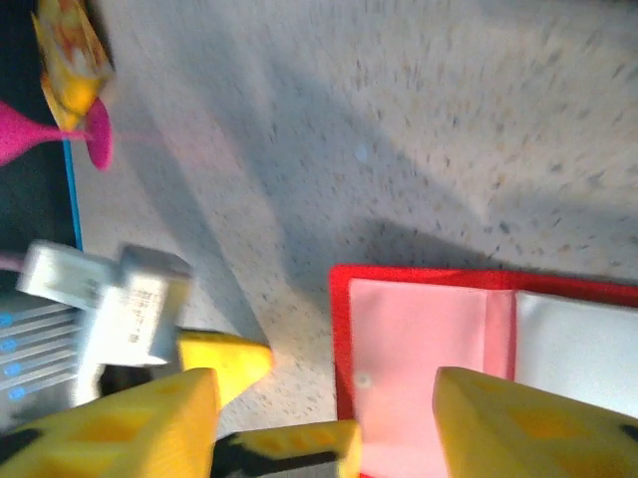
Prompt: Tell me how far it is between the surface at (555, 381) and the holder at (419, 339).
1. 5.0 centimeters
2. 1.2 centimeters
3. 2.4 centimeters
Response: 1

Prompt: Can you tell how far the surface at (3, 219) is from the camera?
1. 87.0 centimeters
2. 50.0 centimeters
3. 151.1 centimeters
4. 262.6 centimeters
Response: 2

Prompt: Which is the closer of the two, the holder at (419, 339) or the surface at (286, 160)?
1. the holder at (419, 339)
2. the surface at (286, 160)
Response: 1

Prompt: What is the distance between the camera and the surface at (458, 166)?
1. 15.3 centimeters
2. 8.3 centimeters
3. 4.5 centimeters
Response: 1

